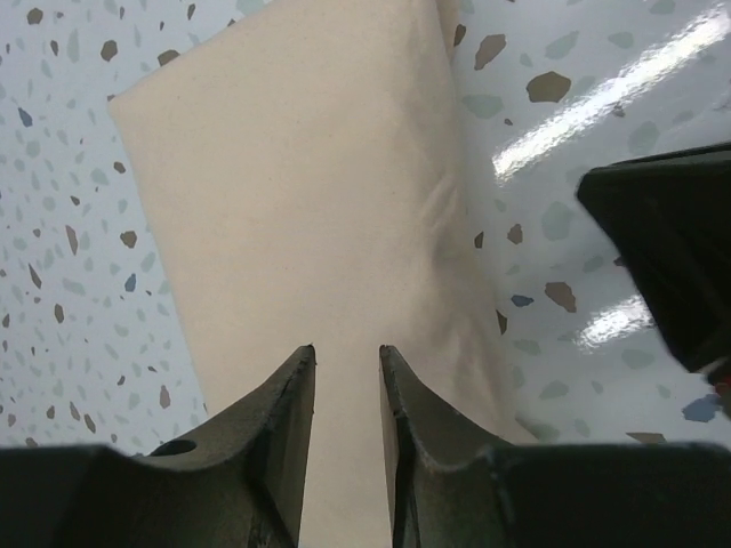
Question: Estimate the distance between the camera and the point at column 581, row 422.
Answer: 25.1cm

Question: Camera distance of the point at column 288, row 514?
Answer: 9.1cm

Question: Which would the camera see as farther away: the point at column 556, row 180 or the point at column 18, row 185?
Answer: the point at column 18, row 185

